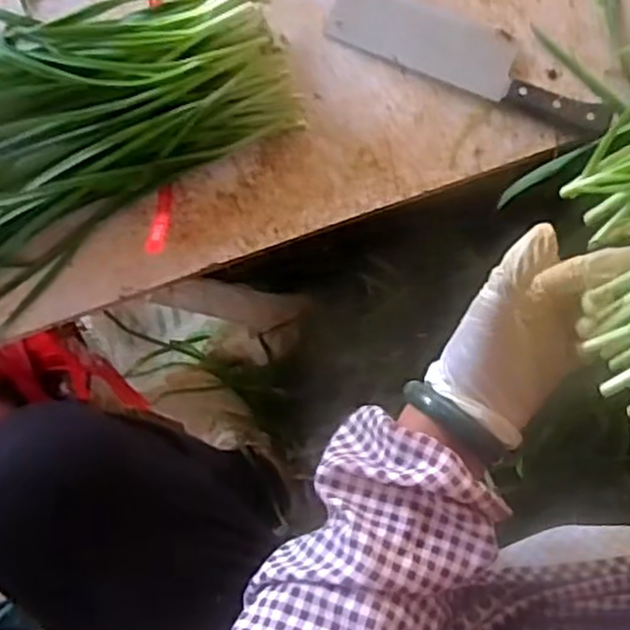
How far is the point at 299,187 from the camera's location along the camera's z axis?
0.662 meters

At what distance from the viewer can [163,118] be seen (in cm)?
64.2

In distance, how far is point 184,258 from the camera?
0.665 m

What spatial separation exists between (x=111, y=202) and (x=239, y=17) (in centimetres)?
19.1

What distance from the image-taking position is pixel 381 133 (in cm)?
66.6

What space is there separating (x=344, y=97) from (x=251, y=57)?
8.9cm

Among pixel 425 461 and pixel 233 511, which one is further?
pixel 233 511

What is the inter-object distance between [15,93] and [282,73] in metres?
0.219

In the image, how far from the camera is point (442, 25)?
26.74 inches

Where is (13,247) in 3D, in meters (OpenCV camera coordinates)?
(-0.254, -0.053, 0.663)

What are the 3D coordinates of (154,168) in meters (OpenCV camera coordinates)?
(-0.133, -0.123, 0.661)

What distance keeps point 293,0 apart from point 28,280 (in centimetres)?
35.1

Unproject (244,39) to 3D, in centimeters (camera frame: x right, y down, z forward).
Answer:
(-5.2, -22.5, 63.3)

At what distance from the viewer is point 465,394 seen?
15.51 inches

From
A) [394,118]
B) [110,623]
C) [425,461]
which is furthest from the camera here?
[394,118]

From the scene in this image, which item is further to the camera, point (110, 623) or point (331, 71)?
point (331, 71)

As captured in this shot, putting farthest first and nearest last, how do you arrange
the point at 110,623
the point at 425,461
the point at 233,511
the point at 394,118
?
the point at 394,118 > the point at 233,511 > the point at 110,623 > the point at 425,461

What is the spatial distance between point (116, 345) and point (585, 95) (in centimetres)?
58.8

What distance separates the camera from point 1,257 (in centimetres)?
66.6

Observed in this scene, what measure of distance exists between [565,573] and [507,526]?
0.293m

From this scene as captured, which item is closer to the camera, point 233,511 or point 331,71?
point 233,511

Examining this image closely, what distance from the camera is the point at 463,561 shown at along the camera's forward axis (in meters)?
0.366

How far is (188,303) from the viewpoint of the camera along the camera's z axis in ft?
2.569
